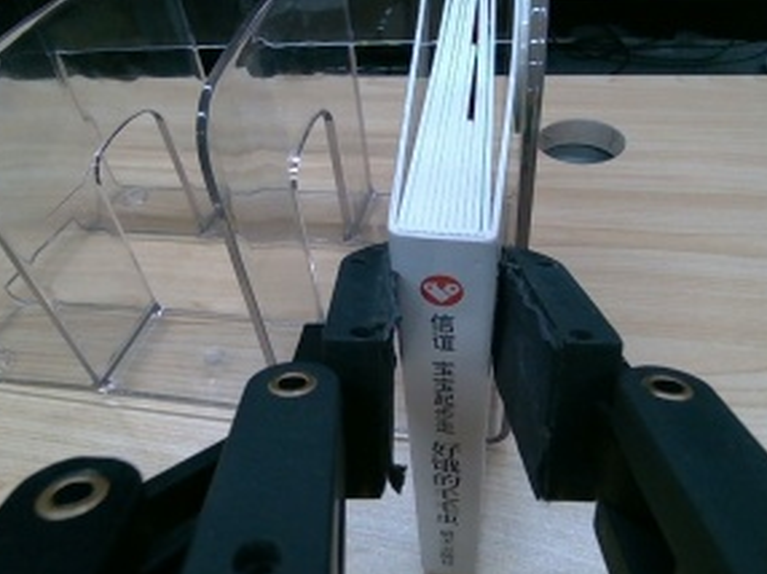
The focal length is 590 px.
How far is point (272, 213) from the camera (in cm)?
18.5
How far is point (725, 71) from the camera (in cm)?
169.4
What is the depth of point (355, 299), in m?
0.084
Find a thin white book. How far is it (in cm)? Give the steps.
Location: (443, 215)
Edge pixels: (391, 259), (496, 267)
Apparent span = √((496 − 391)² + (267 − 259)²) = 105 px
Physical span ≈ 1.6 cm
Depth = focal length × physical span / apparent span = 590 × 1.6 / 105 = 9.0 cm
